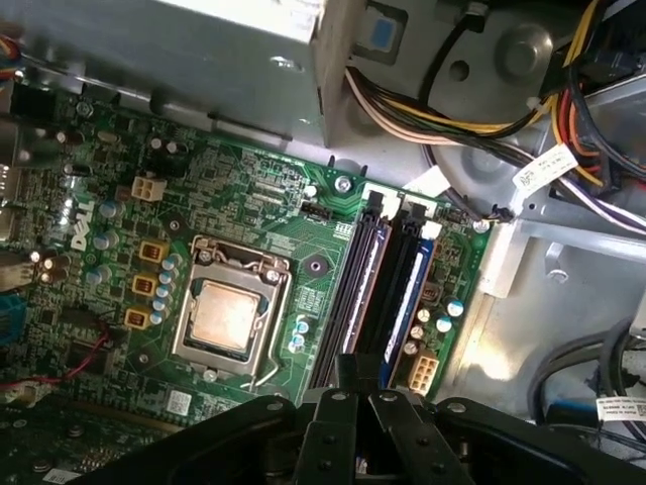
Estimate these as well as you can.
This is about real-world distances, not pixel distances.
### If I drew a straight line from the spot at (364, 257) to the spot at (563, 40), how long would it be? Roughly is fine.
Approximately 14 cm.

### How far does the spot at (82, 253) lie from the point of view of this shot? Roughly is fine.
Approximately 21 cm.

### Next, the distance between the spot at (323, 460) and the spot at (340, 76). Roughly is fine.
Approximately 13 cm.

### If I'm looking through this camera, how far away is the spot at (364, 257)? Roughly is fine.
Approximately 20 cm.

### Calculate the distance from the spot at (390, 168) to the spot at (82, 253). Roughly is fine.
Approximately 17 cm.

